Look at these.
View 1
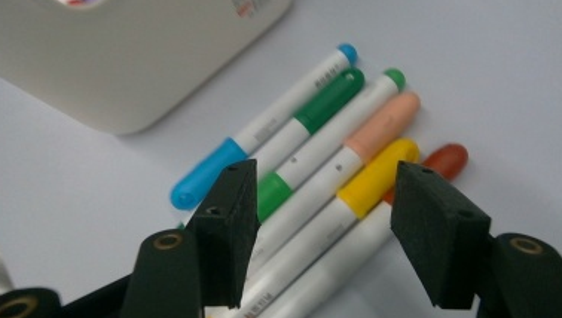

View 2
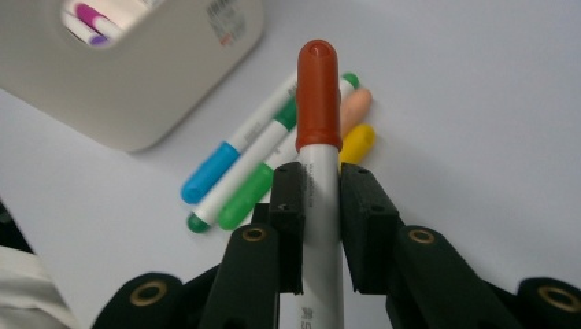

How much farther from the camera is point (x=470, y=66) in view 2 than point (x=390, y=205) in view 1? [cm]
5.6 cm
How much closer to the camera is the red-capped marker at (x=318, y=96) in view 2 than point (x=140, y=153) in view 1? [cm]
9.6 cm
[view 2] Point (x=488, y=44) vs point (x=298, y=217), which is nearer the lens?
point (x=298, y=217)
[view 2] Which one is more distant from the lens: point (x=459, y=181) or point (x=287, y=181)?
point (x=459, y=181)
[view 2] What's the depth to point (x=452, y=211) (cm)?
17.2 cm
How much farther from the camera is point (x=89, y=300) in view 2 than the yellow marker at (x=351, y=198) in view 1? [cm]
3.8 cm
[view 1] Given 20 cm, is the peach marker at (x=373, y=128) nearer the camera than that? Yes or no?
yes
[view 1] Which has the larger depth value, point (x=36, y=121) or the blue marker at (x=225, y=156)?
point (x=36, y=121)
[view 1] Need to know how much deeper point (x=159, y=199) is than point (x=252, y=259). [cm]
3.7 cm
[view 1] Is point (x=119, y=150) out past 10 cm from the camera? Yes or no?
yes
